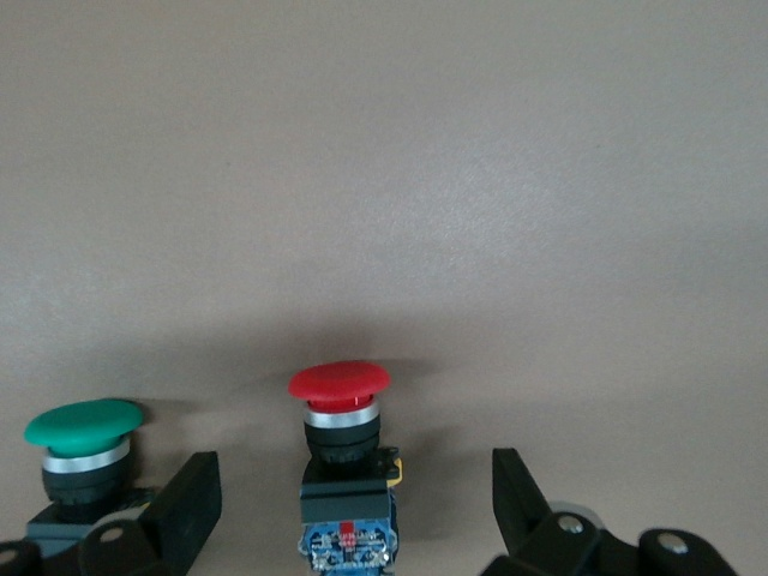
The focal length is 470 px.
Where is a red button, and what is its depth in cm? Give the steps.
Pixel: (340, 387)
Edges: (289, 387), (385, 387)
Span in pixels = 385 - 289 = 96 px
True span ≈ 3.7 cm
Depth = focal length · true span / span in pixels = 470 · 3.7 / 96 = 18.1 cm
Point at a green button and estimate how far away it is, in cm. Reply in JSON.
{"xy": [84, 429], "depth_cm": 17.4}
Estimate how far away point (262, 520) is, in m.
0.20
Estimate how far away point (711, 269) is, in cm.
19.8
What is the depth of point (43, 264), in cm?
19.8
